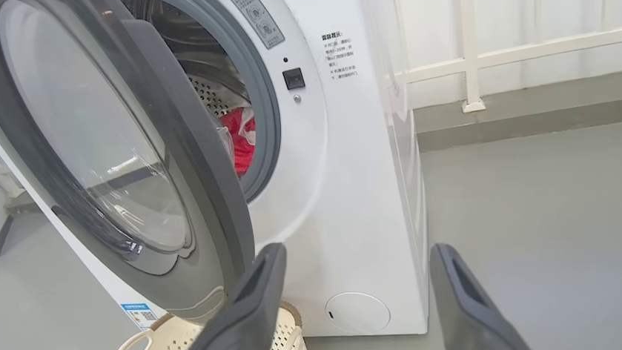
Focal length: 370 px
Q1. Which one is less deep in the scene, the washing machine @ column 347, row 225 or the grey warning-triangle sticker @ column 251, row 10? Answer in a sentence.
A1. From the camera's viewpoint, the closer of the washing machine @ column 347, row 225 and the grey warning-triangle sticker @ column 251, row 10 is the grey warning-triangle sticker.

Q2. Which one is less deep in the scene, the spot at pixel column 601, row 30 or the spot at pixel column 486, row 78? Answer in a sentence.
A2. From the camera's viewpoint, the closer of the spot at pixel column 601, row 30 and the spot at pixel column 486, row 78 is the spot at pixel column 601, row 30.

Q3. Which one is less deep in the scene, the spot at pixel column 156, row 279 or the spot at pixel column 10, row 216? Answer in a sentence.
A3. From the camera's viewpoint, the closer of the spot at pixel column 156, row 279 and the spot at pixel column 10, row 216 is the spot at pixel column 156, row 279.

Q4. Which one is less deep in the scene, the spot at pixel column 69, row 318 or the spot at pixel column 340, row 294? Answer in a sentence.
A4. From the camera's viewpoint, the closer of the spot at pixel column 69, row 318 and the spot at pixel column 340, row 294 is the spot at pixel column 340, row 294.

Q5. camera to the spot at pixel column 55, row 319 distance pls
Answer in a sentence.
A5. Relative to the camera, the spot at pixel column 55, row 319 sits at a depth of 95.4 cm.

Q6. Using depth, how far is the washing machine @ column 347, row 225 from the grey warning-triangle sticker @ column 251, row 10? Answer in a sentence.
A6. The straight-line distance between the washing machine @ column 347, row 225 and the grey warning-triangle sticker @ column 251, row 10 is 26.8 cm.

